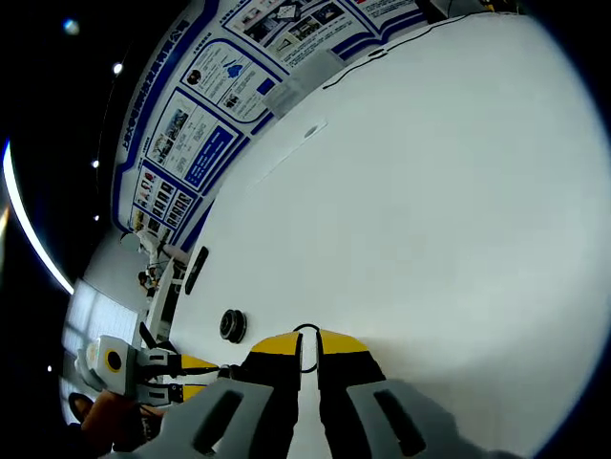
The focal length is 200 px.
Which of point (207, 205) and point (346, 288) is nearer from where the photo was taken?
point (346, 288)

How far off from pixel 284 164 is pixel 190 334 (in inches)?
17.65

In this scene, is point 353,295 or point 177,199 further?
point 177,199

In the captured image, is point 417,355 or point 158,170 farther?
point 158,170

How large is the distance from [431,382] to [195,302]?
1.685 feet

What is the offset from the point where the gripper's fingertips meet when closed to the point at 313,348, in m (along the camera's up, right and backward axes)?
(-0.027, -0.001, -0.018)

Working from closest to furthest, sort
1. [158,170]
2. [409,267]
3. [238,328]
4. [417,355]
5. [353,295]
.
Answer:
[417,355], [409,267], [353,295], [238,328], [158,170]

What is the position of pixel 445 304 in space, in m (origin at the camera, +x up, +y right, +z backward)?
(-0.039, 0.079, -0.094)

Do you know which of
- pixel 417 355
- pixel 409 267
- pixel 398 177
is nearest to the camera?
pixel 417 355

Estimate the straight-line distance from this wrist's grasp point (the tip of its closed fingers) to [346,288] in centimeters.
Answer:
4.4

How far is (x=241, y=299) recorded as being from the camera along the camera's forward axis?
266 millimetres

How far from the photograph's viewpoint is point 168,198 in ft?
7.93

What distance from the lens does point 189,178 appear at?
88.34 inches

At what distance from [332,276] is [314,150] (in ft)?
0.86

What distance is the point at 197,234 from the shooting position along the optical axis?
3020mm

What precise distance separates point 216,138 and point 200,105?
44.4cm

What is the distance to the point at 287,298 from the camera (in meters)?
0.20

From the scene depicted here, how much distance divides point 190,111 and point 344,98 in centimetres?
208.9

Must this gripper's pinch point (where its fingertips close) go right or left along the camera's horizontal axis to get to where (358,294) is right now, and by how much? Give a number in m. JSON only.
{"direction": "right", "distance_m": 0.032}

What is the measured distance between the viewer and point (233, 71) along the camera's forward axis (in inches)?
53.51

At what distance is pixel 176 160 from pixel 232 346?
2.63 meters

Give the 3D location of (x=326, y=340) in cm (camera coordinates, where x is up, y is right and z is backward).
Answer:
(-5.6, 0.9, -9.9)

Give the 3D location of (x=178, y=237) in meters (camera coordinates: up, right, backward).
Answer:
(-0.011, -2.315, -3.022)

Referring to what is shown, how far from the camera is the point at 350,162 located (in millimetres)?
240

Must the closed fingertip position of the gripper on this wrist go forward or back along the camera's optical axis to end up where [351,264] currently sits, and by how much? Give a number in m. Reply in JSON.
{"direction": "forward", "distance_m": 0.037}

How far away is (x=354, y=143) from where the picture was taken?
258mm

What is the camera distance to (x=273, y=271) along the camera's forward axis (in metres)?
0.24
